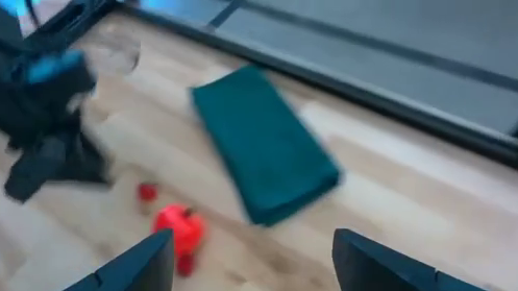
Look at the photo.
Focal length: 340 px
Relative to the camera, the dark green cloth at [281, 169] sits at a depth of 41.4 cm.
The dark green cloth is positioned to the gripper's right.
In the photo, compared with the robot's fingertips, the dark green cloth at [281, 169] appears higher.
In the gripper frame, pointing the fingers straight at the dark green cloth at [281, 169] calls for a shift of 5.0 cm right and 7.0 cm down.
